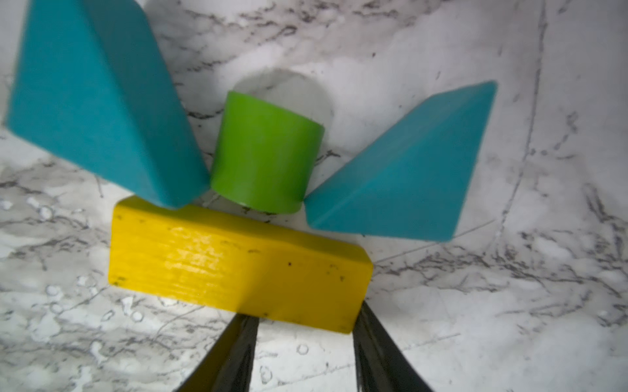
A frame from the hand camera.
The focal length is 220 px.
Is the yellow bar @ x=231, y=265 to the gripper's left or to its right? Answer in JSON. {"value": "left"}
